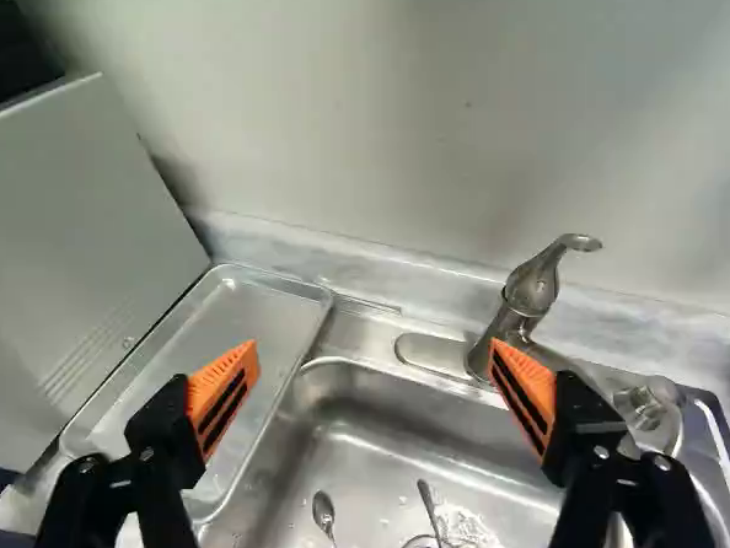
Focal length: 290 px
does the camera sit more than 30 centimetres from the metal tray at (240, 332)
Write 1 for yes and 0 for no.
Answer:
1
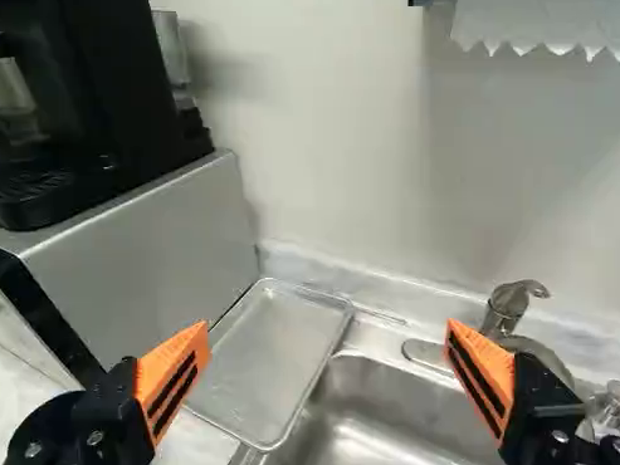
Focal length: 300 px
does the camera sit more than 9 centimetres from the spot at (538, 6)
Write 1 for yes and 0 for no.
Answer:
1
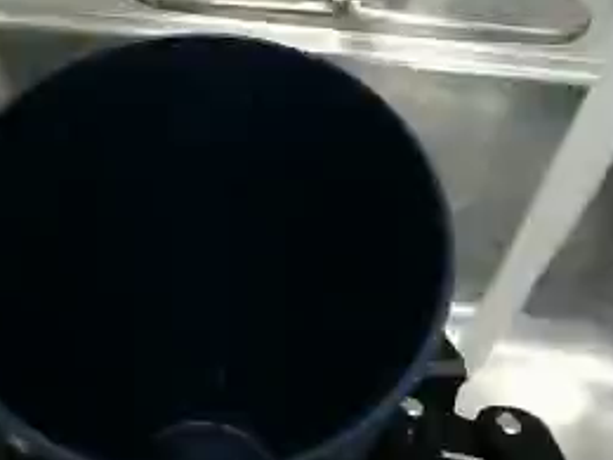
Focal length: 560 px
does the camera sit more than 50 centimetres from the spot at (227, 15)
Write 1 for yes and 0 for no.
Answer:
0
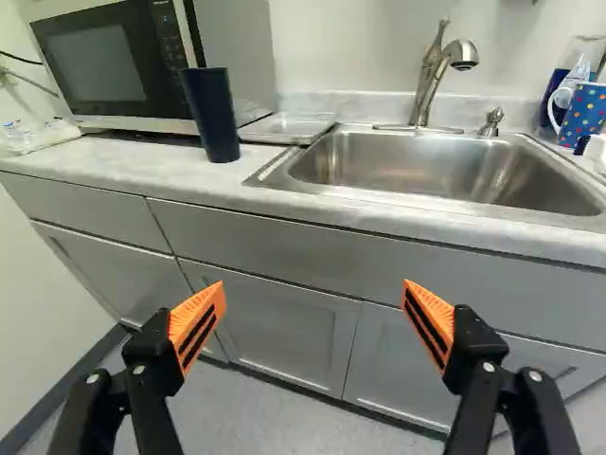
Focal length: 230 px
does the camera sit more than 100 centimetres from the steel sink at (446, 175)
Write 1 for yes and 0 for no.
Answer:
0
